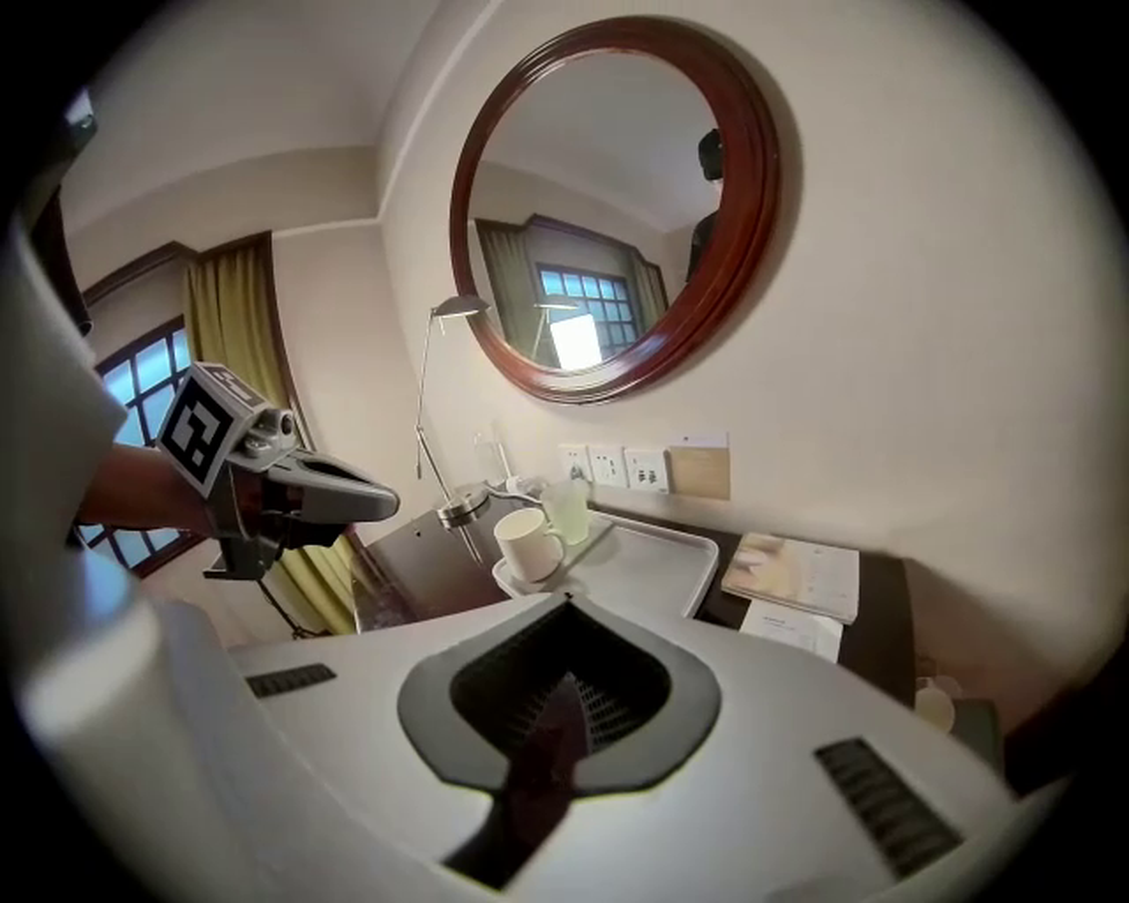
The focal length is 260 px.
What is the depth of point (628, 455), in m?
0.510
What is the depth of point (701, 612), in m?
0.287
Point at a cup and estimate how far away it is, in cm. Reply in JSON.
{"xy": [524, 544], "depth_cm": 37.4}
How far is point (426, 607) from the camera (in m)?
0.411
